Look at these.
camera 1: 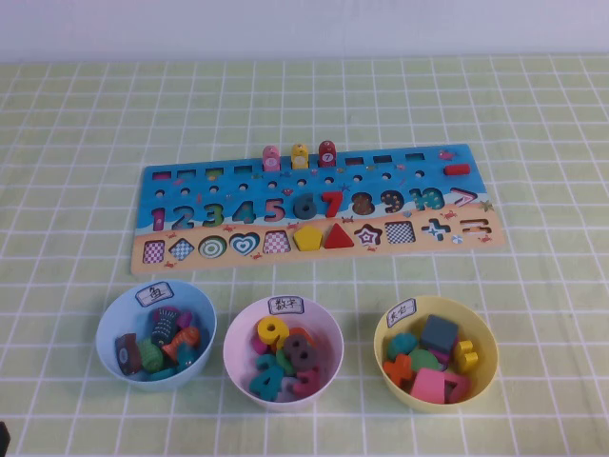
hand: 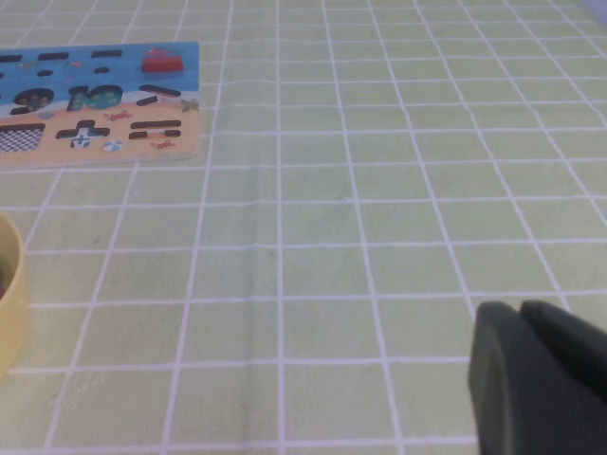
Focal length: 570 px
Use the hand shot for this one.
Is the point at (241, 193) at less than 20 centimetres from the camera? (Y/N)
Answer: N
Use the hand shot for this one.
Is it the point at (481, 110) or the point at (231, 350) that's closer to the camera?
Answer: the point at (231, 350)
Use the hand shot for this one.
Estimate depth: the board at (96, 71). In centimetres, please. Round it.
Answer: 48 centimetres
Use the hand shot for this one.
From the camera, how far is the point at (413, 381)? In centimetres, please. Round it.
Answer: 26 centimetres
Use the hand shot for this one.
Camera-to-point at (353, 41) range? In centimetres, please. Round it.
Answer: 53 centimetres
